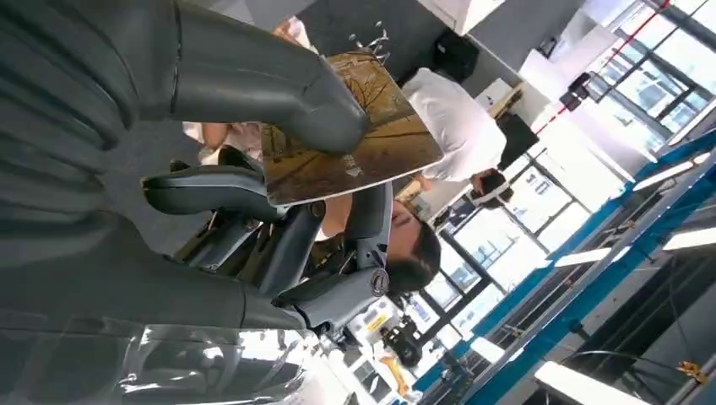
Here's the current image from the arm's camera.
Depth to the point at (396,330), please. (in meters)

2.06 m.

